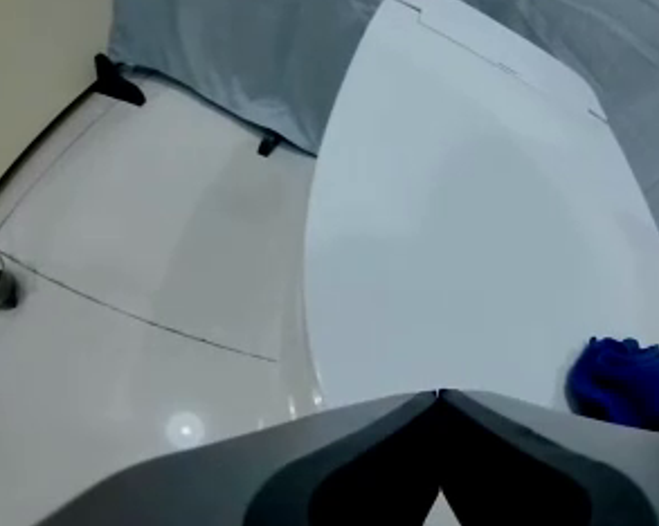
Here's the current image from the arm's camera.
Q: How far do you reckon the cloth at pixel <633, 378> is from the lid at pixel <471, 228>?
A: ~13.2 centimetres
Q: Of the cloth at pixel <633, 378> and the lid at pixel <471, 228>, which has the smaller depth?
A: The cloth
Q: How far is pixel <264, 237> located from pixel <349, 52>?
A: ~42.1 centimetres
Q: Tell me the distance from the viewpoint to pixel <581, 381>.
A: ~15.3 centimetres
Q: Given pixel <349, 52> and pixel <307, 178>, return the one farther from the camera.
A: Pixel <307, 178>
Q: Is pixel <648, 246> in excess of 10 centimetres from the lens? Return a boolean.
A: True
